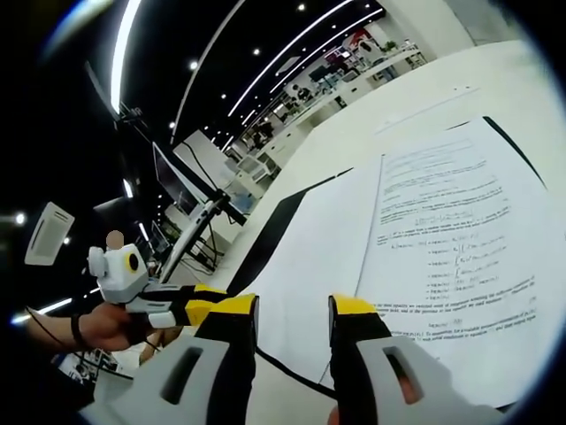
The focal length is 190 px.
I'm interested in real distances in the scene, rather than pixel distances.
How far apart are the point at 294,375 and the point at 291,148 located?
270.9 cm

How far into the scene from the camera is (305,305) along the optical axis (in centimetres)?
17.5

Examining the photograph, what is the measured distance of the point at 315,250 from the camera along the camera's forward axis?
232 millimetres

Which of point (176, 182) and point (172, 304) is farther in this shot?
point (176, 182)

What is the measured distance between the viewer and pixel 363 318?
0.078 metres

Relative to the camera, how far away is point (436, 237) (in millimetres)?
115

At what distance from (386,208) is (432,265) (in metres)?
0.091

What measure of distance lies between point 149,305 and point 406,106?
61.0 cm

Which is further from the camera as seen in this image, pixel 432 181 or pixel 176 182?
pixel 176 182

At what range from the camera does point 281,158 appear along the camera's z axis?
2.776 meters

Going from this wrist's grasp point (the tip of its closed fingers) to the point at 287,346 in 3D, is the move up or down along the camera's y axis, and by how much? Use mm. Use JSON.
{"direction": "down", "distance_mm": 62}

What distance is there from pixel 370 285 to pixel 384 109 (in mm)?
505

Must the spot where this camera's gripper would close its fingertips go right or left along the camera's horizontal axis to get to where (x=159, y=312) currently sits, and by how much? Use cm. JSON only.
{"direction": "left", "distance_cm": 15.1}

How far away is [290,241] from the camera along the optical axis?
30.1 centimetres

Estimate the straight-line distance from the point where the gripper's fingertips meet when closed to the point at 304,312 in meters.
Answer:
0.054

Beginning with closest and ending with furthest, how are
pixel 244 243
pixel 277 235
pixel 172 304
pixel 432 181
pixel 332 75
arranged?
pixel 432 181, pixel 172 304, pixel 277 235, pixel 244 243, pixel 332 75

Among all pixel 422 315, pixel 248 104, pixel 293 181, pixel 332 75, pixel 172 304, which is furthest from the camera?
pixel 248 104

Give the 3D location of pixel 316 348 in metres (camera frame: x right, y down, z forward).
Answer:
(0.022, 0.109, 0.127)

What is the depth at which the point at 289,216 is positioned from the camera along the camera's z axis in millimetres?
377

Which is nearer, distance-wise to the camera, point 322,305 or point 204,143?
point 322,305

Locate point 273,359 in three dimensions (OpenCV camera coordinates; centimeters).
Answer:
(-1.7, 14.6, 15.0)

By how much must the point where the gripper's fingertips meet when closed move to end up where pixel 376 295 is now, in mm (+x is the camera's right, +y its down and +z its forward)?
(63, -1, 1)

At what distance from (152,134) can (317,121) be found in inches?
118.38

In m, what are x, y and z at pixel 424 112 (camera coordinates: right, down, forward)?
(0.264, -0.203, 0.252)

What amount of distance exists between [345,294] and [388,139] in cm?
29.1

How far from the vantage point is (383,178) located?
8.71 inches

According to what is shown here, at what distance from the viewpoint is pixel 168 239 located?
116.5 centimetres
